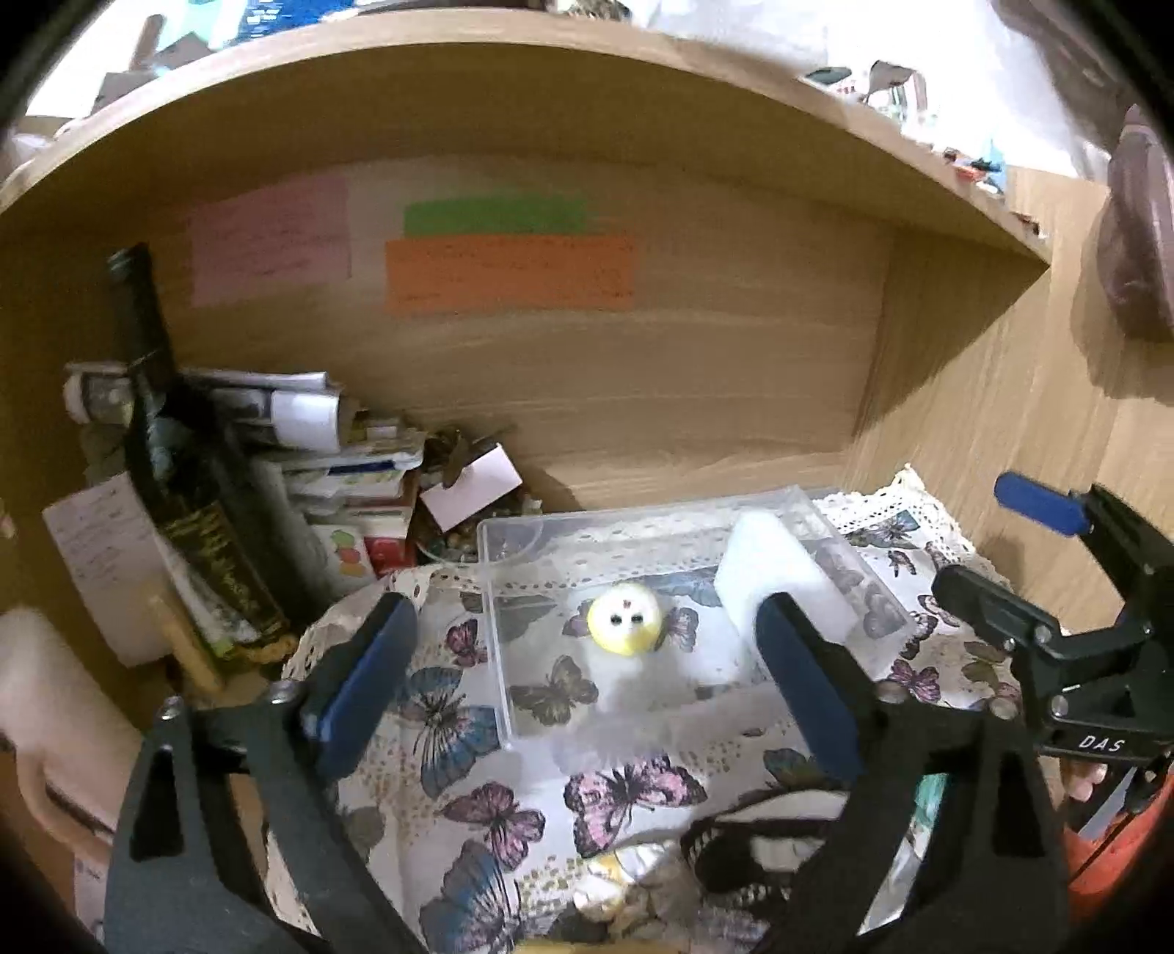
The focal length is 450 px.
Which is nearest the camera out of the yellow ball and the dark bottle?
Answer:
dark bottle
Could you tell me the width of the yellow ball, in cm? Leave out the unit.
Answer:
4.9
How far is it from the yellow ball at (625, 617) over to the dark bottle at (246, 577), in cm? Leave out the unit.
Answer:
23.0
